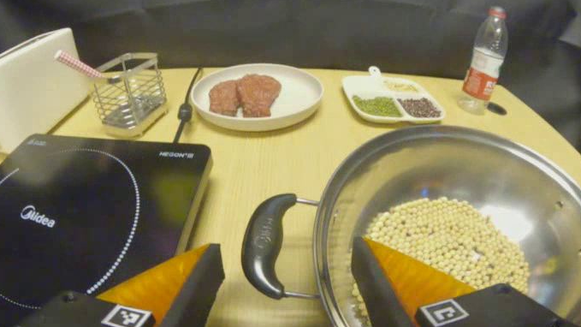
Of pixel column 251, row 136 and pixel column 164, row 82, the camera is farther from pixel column 164, row 82.
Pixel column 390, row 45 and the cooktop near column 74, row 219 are 59.9 cm apart.
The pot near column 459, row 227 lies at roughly 23.0 cm from the camera.
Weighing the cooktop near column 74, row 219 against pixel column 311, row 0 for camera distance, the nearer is the cooktop near column 74, row 219.
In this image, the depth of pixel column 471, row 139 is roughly 24.9 cm.
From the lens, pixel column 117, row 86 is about 29.1 cm away.
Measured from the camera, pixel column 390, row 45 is 48.9 cm away.
